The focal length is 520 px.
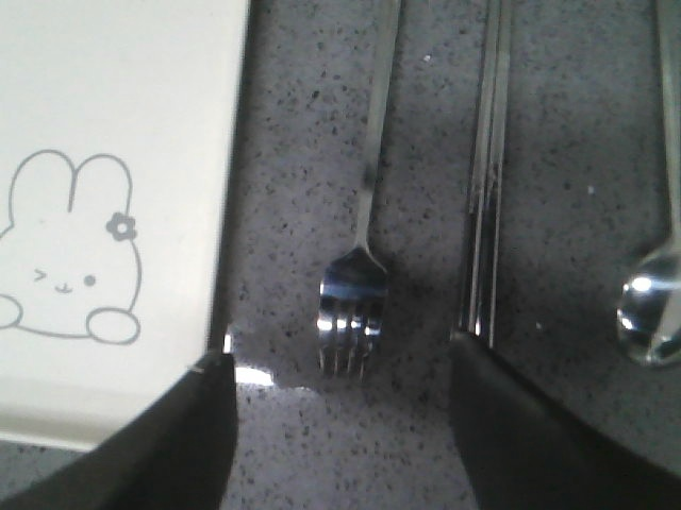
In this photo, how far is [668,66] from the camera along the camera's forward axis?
20.6 centimetres

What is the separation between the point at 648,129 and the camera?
0.205 metres

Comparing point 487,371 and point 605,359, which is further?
point 605,359

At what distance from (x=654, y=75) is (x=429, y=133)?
0.090 meters

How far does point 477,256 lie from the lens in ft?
0.665

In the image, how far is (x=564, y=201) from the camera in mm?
204

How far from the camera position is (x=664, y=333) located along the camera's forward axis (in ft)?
0.656

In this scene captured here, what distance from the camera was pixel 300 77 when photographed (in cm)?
20.9

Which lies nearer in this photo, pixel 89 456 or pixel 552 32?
pixel 89 456

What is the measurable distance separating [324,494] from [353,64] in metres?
0.167

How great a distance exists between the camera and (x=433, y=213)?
205 millimetres

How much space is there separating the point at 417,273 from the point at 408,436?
6.2cm

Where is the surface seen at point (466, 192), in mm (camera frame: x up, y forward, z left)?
(20, 205, -51)

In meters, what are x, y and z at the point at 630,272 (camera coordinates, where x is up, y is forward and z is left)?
(-0.011, 0.202, -0.112)

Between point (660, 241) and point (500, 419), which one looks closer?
point (500, 419)

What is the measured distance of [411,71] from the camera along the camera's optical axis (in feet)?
0.683

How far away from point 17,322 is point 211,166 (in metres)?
0.096
